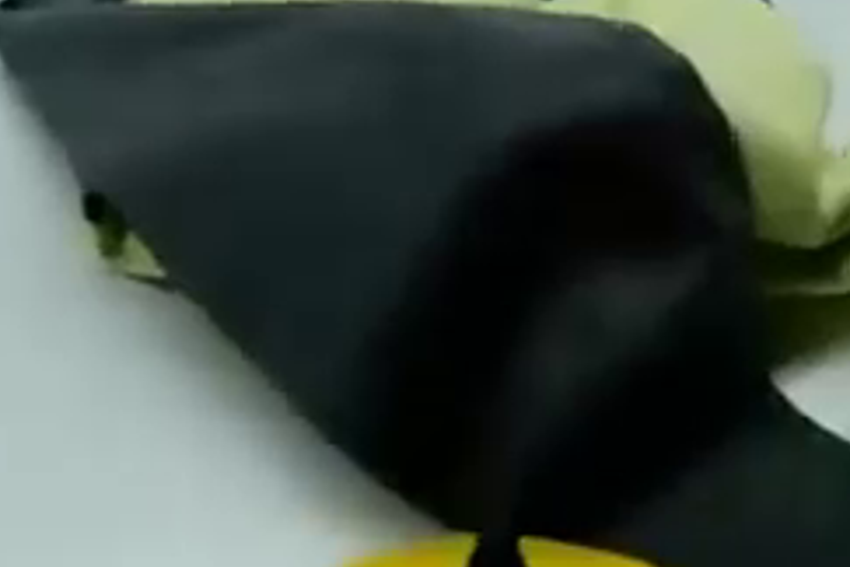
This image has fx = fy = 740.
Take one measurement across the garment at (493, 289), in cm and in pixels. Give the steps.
True size ≈ 10.0 cm
Endpoints: (341, 445), (699, 80)
Size in the image = √((699 - 341)² + (445 - 80)²) = 511 px
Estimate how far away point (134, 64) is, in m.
0.190
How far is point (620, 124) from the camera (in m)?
0.136
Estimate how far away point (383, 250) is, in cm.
13.4
